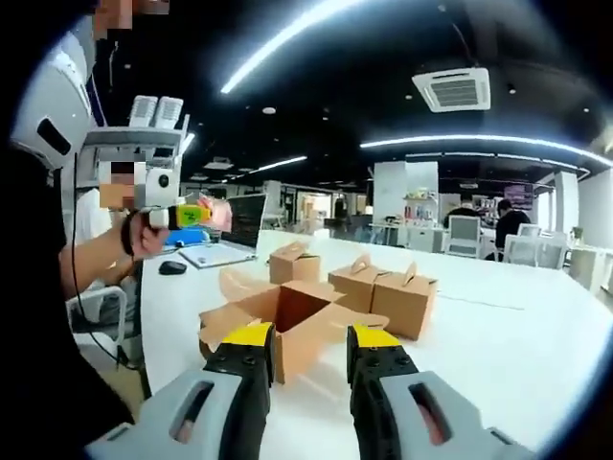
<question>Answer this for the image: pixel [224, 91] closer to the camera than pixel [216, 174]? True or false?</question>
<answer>True</answer>
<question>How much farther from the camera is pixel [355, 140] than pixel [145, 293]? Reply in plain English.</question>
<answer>367.7 centimetres farther.</answer>
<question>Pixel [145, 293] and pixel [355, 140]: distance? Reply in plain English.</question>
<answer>Close to 448.0 centimetres.</answer>
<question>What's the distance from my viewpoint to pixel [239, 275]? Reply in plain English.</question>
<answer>Roughly 31.4 centimetres from the viewpoint.</answer>
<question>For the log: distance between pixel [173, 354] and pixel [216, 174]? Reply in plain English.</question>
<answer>Roughly 600.0 centimetres.</answer>
